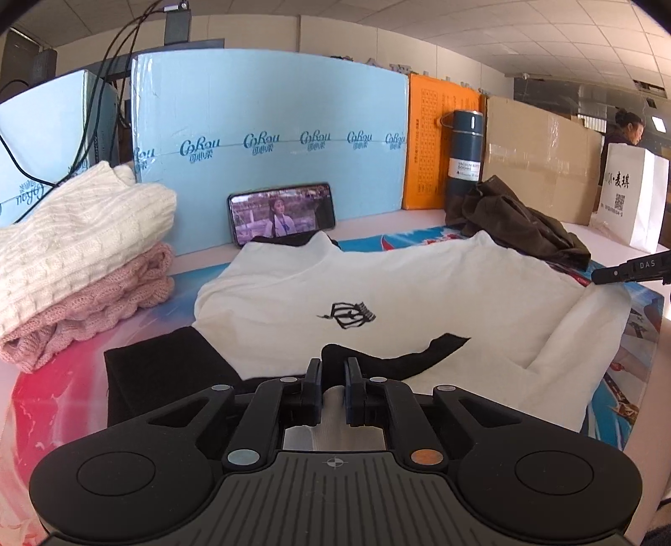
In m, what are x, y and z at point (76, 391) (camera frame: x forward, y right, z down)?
(0.163, -0.193, 0.075)

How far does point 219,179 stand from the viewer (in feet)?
1.26

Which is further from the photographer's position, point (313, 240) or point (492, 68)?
point (492, 68)

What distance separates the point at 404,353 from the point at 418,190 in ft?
1.62

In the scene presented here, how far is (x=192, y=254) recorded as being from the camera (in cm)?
39.8

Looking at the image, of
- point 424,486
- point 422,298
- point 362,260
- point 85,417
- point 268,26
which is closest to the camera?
point 424,486

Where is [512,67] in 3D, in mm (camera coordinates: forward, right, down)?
(3910, 3166, -4010)

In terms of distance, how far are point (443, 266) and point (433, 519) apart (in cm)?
34.2

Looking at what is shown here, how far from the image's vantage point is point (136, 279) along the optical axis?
24.1cm

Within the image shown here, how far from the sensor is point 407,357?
20.8cm

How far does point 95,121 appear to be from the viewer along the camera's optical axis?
0.27 metres

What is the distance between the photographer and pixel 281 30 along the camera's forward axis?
9.908 ft

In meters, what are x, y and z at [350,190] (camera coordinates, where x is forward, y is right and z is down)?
(0.524, 0.023, -0.172)

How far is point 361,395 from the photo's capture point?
0.323 ft

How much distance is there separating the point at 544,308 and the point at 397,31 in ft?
16.54

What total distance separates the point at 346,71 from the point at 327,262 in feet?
1.10

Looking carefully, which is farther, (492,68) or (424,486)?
(492,68)

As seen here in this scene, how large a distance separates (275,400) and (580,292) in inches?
14.90

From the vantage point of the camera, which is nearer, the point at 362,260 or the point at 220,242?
the point at 362,260

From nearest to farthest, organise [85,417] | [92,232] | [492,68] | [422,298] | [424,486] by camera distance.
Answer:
[424,486] → [85,417] → [92,232] → [422,298] → [492,68]

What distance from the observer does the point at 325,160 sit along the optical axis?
468 mm

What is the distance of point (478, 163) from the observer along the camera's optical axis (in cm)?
56.1

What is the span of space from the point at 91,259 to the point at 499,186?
23.30 inches
